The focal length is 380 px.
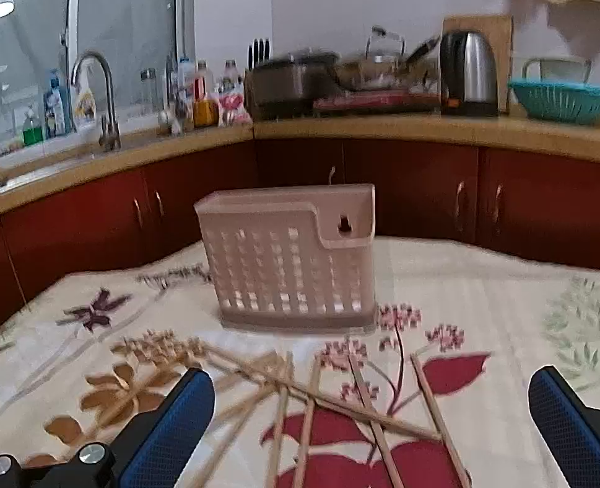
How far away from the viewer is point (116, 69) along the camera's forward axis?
4.748ft

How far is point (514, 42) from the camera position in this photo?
0.967m

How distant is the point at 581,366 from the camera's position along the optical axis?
281mm

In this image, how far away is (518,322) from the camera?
0.370 metres

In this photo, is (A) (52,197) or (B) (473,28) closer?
(A) (52,197)

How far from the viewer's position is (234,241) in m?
0.395

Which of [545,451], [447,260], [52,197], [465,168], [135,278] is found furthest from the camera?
[52,197]

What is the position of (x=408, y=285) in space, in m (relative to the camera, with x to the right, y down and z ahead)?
(0.143, 0.055, 0.488)

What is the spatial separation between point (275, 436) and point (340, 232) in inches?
9.08

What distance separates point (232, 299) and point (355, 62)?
872 mm

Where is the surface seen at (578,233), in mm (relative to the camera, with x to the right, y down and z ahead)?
(503, -26, 564)

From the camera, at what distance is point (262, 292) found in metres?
0.409

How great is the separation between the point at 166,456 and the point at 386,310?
37.9cm

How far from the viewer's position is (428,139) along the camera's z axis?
735mm

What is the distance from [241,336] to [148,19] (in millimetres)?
1712

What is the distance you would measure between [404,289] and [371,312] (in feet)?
0.323

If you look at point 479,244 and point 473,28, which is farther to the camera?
point 473,28

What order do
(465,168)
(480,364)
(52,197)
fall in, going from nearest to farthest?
(480,364), (465,168), (52,197)

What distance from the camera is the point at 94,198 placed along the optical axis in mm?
854

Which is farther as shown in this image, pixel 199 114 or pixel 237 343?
pixel 199 114

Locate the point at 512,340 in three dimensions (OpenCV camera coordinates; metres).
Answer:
(0.218, 0.100, 0.344)

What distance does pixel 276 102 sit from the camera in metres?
1.221

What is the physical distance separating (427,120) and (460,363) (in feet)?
1.945
